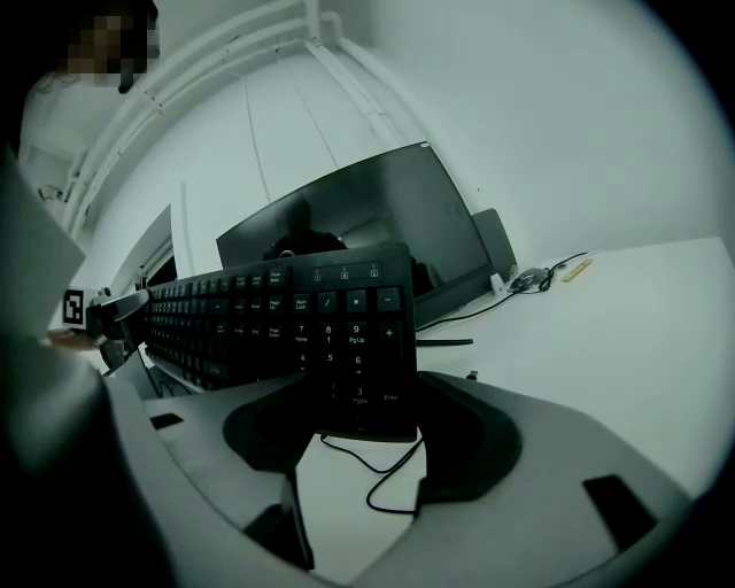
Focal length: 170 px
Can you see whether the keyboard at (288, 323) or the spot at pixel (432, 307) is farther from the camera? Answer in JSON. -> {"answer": "spot at pixel (432, 307)"}
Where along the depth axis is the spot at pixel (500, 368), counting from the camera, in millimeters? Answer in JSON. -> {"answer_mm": 205}
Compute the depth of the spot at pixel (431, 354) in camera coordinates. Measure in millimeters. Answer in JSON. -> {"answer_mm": 340}
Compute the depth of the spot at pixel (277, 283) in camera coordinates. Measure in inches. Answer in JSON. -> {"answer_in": 3.9}
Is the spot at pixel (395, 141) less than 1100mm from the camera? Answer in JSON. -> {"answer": true}
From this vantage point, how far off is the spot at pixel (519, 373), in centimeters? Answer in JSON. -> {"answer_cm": 17.4}
